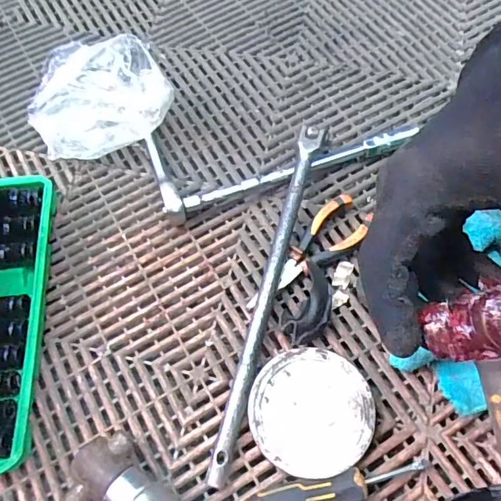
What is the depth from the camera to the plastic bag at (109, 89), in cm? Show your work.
Edge pixels: (31, 99), (173, 99)
Physical size across the line of sight ≈ 16.0 cm
Size in the image = 173 - 31 = 142 px
Focal length ≈ 480 px
Distance = focal length · physical size / size in the image = 480 · 16.0 / 142 = 54.1 cm
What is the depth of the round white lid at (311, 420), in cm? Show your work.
Edge pixels: (311, 347), (311, 479)
Physical size across the line of sight ≈ 11.2 cm
Size in the image = 479 - 347 = 132 px
Distance = focal length · physical size / size in the image = 480 · 11.2 / 132 = 40.7 cm
